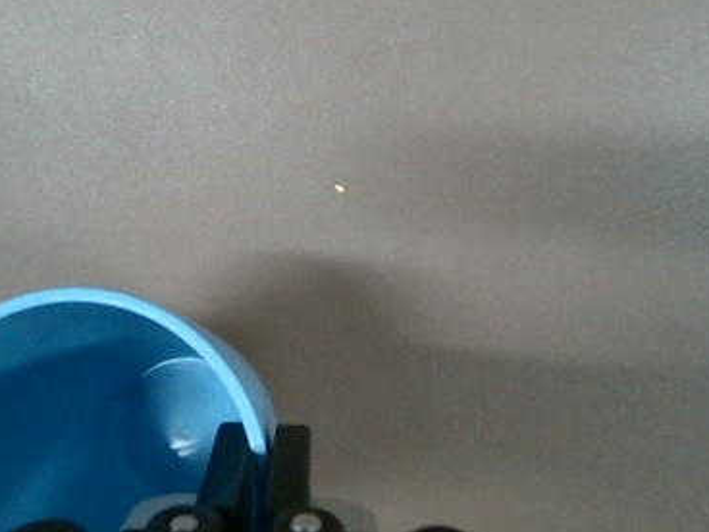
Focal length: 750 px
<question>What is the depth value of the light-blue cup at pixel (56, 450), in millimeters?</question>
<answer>approx. 194 mm</answer>
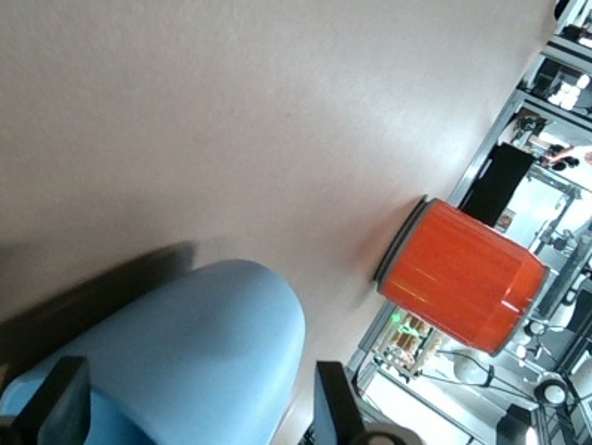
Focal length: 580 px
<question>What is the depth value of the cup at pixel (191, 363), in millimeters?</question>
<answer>approx. 175 mm</answer>
